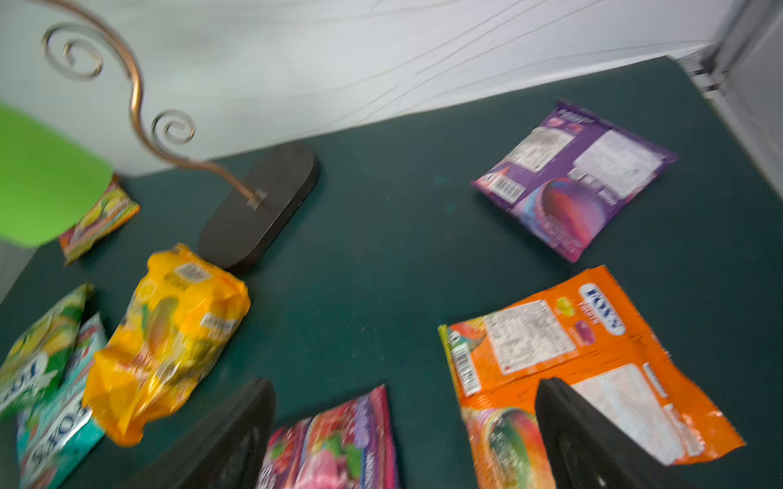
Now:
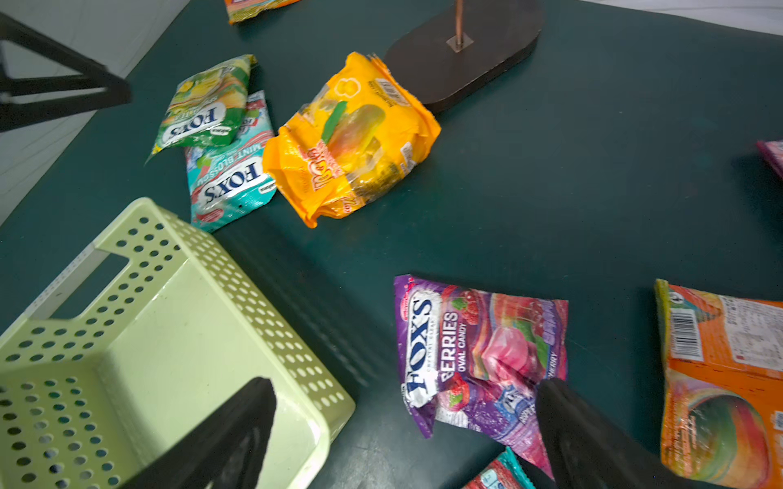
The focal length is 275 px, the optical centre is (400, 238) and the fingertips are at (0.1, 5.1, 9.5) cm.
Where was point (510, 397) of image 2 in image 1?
out of view
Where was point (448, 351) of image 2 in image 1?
out of view
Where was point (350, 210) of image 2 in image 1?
[184, 396]
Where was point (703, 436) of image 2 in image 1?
[504, 465]
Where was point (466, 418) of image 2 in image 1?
out of view
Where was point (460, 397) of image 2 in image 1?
out of view
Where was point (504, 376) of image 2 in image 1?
out of view
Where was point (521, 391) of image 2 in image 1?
out of view
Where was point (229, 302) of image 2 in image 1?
out of view
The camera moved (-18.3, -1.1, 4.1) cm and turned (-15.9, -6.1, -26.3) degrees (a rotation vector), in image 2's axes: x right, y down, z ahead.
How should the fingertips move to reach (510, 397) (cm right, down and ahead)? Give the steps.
Match in image 1: out of view, so can't triangulate
Estimated depth ≈ 22.3 cm
Right of the camera ≈ 8.9 cm
Down from the camera ≈ 12.0 cm
From the fingertips = (right, down, depth) - fingertips = (8.9, 12.0, 22.3) - (0.1, 5.1, 9.5) = (8.8, 6.9, 12.8) cm
Between the fingers? no
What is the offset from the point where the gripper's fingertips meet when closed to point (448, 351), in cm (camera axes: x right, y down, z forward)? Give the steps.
Match in image 1: out of view, so can't triangulate
Estimated depth ≈ 21.9 cm
Right of the camera ≈ 3.9 cm
Down from the camera ≈ 8.4 cm
From the fingertips = (right, down, depth) - fingertips = (3.9, 8.4, 21.9) - (0.1, 5.1, 9.5) = (3.8, 3.3, 12.4) cm
Between the fingers? no
